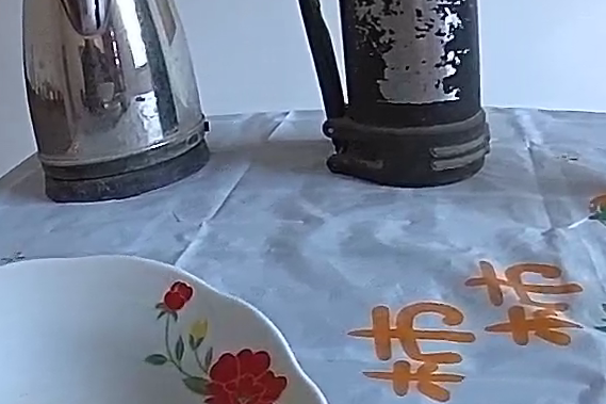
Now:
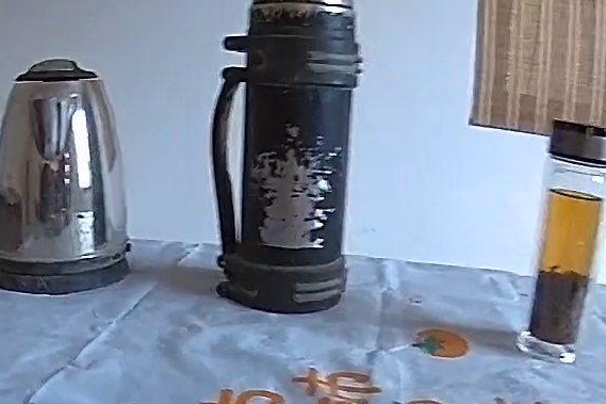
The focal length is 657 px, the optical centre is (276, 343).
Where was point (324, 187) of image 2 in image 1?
[454, 22]
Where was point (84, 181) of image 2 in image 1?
[139, 57]
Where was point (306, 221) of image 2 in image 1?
[437, 67]
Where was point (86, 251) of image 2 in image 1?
[154, 139]
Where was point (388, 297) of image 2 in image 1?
[537, 156]
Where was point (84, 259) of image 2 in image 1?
[153, 149]
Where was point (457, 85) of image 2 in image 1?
out of view
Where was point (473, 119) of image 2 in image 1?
out of view
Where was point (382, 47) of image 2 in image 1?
out of view
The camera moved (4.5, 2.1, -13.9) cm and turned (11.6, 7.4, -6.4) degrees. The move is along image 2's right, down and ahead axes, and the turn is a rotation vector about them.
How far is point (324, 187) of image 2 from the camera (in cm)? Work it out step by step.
Same point in image 1: (454, 22)
Lens distortion: too large to triangulate
Estimated depth ≈ 60.9 cm
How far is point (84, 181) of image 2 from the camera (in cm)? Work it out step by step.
Same point in image 1: (139, 57)
Lens distortion: too large to triangulate
Estimated depth ≈ 66.6 cm
